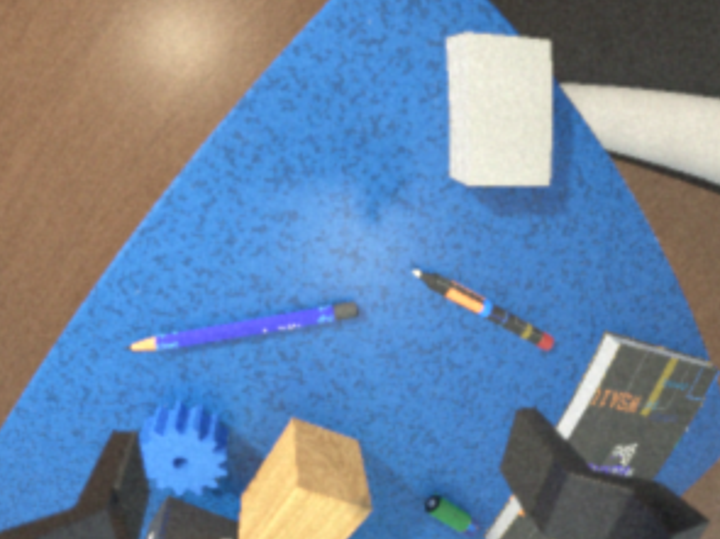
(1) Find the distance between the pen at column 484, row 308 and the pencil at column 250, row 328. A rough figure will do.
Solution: approximately 12 centimeters
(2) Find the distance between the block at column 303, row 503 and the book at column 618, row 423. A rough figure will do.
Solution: approximately 22 centimeters
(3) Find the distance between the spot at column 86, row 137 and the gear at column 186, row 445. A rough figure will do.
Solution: approximately 96 centimeters
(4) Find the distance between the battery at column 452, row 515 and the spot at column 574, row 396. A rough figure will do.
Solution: approximately 11 centimeters
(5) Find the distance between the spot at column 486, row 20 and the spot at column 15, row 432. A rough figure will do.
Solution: approximately 35 centimeters
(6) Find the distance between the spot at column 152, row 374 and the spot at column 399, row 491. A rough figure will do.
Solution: approximately 18 centimeters
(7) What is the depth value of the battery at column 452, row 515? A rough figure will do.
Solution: approximately 30 centimeters
